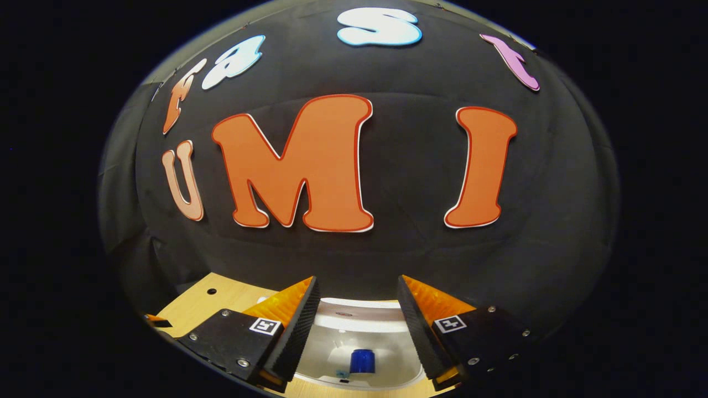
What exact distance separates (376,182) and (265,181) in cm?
21.2

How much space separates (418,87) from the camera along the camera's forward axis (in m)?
0.23

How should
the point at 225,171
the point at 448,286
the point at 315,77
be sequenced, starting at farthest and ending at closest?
the point at 448,286 > the point at 225,171 > the point at 315,77

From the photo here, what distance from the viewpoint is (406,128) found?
10.28 inches

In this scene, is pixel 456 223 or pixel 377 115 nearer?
pixel 377 115

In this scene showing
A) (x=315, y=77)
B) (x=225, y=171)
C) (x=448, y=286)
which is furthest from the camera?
(x=448, y=286)

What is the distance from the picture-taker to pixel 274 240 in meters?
0.39

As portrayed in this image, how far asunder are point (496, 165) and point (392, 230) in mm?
273

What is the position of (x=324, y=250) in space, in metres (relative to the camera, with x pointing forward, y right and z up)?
(0.386, -0.069, -0.122)

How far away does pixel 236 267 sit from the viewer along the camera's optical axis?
19.13 inches

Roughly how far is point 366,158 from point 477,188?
0.765ft

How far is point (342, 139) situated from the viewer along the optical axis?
0.27m

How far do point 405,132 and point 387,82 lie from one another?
0.11 m

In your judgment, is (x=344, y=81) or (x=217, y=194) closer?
(x=344, y=81)

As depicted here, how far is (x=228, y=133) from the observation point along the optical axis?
0.874 ft

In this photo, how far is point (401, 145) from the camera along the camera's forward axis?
0.900ft

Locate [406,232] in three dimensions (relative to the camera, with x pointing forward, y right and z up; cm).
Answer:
(34.9, 10.5, -6.7)

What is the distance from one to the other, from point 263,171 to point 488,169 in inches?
17.41

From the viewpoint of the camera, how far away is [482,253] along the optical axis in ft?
1.21

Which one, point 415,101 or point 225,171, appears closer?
point 415,101

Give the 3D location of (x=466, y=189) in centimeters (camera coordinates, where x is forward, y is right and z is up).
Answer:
(29.7, 21.7, 3.1)

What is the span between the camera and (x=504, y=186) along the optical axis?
28.2 cm

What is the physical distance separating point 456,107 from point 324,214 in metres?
0.34
